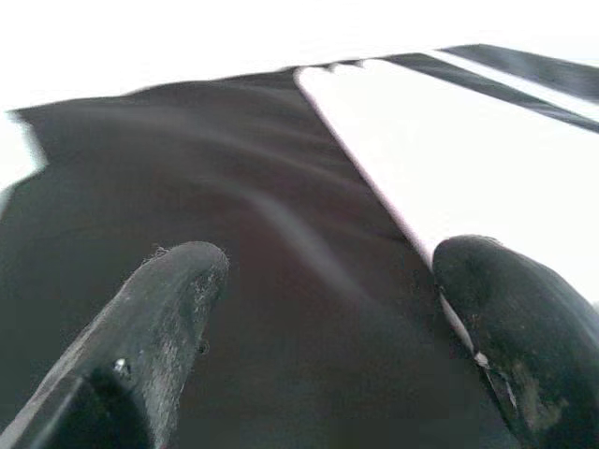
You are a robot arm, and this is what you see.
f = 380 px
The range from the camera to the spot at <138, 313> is 2.5in.
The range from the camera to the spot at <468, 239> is 3.5in.
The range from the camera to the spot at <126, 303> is 2.6in.
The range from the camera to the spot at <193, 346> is 3.1in.
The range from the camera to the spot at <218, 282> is 3.6in.
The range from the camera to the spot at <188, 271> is 3.0in.
